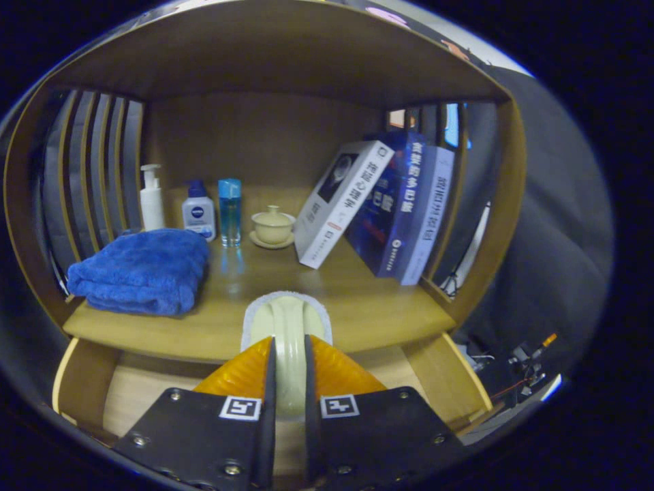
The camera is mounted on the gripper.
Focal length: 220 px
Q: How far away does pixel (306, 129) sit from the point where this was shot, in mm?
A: 410
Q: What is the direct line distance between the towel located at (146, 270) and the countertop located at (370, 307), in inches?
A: 11.1
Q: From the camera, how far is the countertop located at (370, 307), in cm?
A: 28.6
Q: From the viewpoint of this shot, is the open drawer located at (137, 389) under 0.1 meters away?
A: no
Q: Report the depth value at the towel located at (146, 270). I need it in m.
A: 0.183
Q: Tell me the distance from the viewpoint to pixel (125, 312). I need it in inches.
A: 6.8
